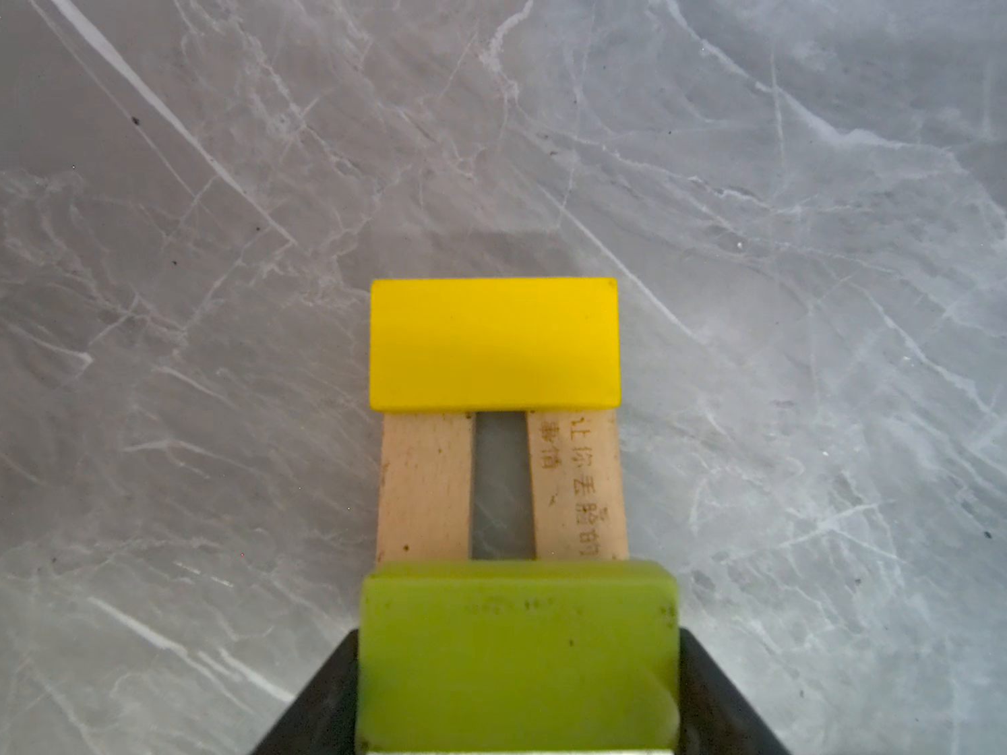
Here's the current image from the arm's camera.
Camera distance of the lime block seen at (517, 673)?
8.4 cm.
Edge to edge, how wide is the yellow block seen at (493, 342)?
3.0 cm.
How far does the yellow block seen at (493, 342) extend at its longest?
6.0 cm.
